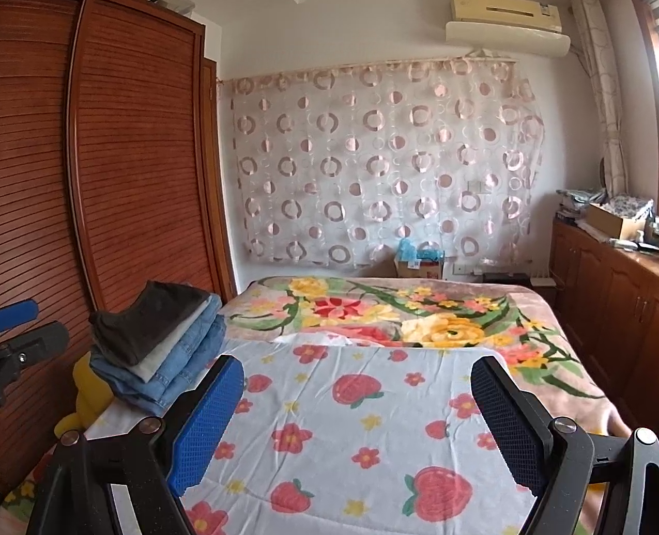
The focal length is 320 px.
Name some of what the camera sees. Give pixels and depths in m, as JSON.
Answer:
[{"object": "pants", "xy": [164, 350], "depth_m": 0.451}, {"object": "wardrobe", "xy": [143, 154], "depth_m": 0.982}, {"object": "strawberry quilt", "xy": [360, 443], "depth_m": 0.356}]

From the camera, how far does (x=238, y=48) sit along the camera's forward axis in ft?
6.386

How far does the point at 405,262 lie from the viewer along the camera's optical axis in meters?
1.947

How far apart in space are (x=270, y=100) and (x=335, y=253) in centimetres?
117.4

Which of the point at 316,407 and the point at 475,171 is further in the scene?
the point at 475,171

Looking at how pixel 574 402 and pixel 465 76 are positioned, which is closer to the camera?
pixel 574 402

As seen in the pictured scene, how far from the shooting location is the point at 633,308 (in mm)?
900

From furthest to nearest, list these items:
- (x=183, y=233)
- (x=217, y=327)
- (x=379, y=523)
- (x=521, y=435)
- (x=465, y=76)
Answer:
1. (x=465, y=76)
2. (x=183, y=233)
3. (x=217, y=327)
4. (x=379, y=523)
5. (x=521, y=435)

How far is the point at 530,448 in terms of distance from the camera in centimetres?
6.2

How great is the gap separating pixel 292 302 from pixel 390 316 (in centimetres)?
42.7

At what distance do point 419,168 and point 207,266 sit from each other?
1.357 m

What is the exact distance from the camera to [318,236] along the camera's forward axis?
2224 mm

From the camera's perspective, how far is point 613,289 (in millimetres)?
1073

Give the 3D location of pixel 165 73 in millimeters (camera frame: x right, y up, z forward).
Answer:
(-669, 768, 997)

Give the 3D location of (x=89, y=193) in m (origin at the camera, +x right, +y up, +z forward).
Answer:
(-0.741, 0.228, 0.771)

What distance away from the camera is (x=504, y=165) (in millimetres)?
1724

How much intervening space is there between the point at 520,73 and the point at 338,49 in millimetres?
1182

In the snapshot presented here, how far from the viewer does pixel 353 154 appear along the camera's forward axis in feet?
6.515
